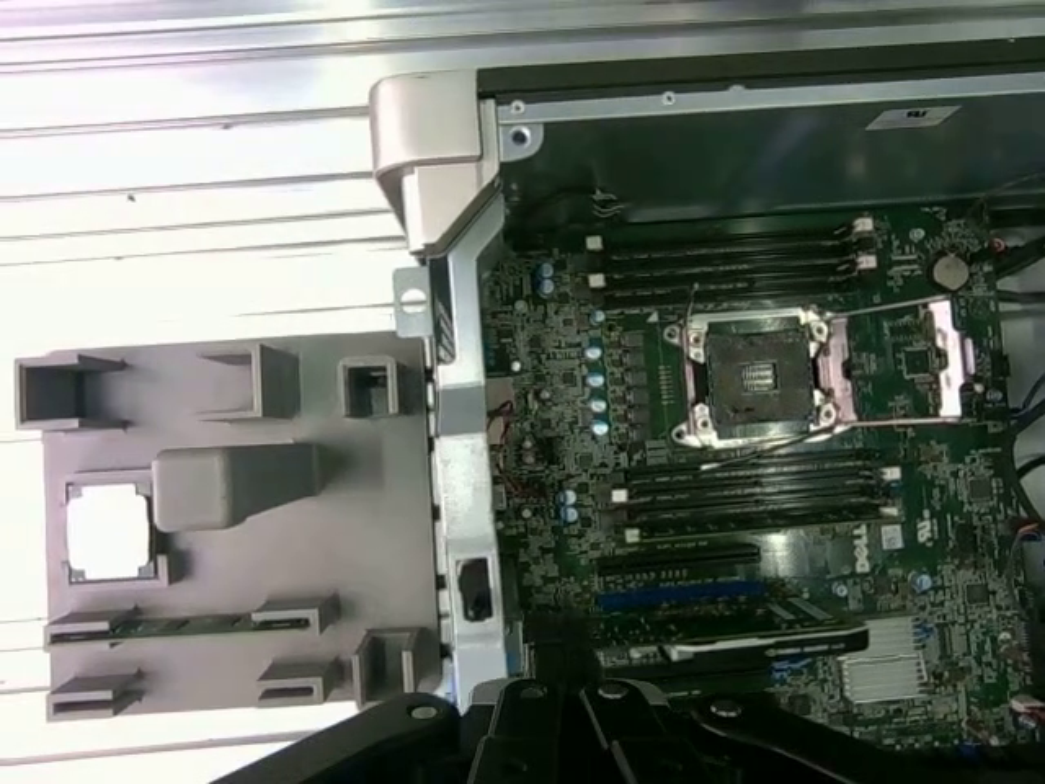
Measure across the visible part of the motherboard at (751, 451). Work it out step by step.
True size ≈ 26.3 cm
Endpoints: (739, 218), (765, 690)
Apparent size = √((765 − 739)² + (690 − 218)²) = 473 px
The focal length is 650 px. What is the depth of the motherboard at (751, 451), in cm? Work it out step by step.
Distance from the camera = focal length × true size / apparent size = 650 × 26.3 / 473 = 36.1 cm
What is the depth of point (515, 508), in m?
0.355
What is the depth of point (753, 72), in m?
0.214
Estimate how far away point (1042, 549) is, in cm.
36.8
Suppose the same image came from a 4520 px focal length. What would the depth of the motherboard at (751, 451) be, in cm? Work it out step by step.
Distance from the camera = focal length × true size / apparent size = 4520 × 26.3 / 473 = 251.3 cm
